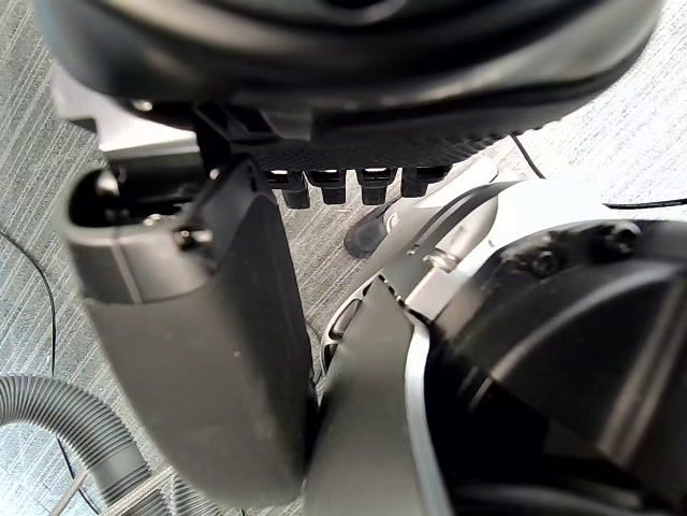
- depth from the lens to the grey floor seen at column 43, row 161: 66.6 cm
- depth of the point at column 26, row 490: 81.7 cm
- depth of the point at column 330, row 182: 11.3 cm
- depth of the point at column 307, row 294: 65.7 cm
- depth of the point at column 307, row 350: 8.1 cm
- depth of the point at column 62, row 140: 65.5 cm
